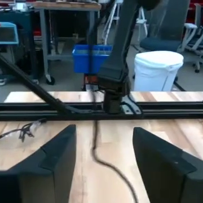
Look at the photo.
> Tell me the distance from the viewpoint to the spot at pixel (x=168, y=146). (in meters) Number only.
0.081
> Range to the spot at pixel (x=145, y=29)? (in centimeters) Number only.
298.6
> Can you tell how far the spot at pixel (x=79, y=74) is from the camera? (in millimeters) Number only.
2790
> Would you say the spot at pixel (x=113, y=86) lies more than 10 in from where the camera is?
yes
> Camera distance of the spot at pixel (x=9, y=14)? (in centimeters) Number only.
191.7
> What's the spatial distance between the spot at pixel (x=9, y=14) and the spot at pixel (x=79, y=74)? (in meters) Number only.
1.221
